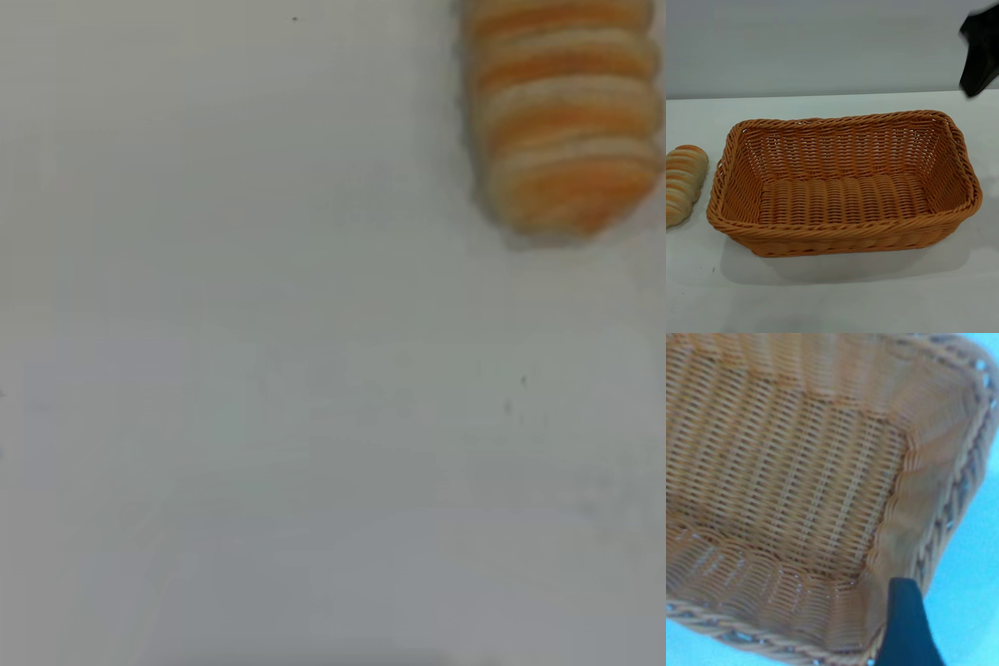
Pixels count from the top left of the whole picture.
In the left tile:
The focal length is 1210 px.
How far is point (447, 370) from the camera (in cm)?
40.2
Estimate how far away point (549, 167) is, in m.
0.385
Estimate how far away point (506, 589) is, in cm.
38.6
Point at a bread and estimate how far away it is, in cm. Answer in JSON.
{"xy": [561, 78], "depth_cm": 38.9}
